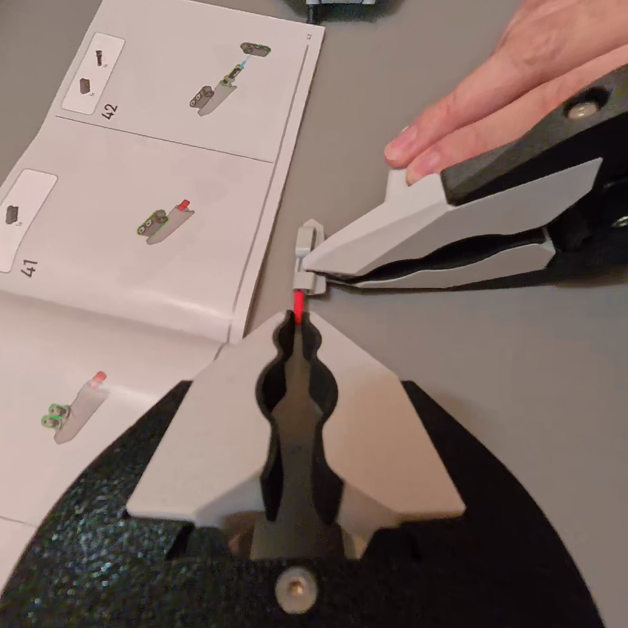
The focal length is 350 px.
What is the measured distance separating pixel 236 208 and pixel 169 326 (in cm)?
6.8

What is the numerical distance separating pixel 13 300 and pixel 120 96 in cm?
12.3

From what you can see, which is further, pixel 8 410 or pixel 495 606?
pixel 8 410

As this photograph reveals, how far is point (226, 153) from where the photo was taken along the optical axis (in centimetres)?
18.7

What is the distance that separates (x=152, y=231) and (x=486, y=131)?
141 millimetres

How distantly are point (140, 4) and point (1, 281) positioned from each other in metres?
0.18

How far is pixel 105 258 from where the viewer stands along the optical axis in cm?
15.7

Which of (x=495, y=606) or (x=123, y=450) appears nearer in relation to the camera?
(x=495, y=606)

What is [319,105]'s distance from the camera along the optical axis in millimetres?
206

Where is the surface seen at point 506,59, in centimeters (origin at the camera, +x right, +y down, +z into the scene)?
(6.1, -8.0, 12.4)

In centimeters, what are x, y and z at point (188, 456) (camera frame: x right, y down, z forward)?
(-2.7, 3.1, 7.0)

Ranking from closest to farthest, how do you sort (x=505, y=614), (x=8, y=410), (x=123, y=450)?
(x=505, y=614) < (x=123, y=450) < (x=8, y=410)

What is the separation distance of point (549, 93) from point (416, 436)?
0.370ft

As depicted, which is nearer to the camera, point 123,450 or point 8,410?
point 123,450

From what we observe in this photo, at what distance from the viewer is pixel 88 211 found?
16.6 centimetres

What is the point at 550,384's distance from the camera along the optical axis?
0.16m

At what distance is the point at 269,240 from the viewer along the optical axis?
173mm

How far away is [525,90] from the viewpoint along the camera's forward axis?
0.13 metres

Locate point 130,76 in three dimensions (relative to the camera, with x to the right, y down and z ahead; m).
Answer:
(-0.100, -0.126, 0.199)

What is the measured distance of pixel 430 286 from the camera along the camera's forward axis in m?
0.16

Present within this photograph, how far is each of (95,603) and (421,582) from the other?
0.05 meters

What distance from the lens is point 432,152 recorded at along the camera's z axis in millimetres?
133

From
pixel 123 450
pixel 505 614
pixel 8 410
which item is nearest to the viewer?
pixel 505 614
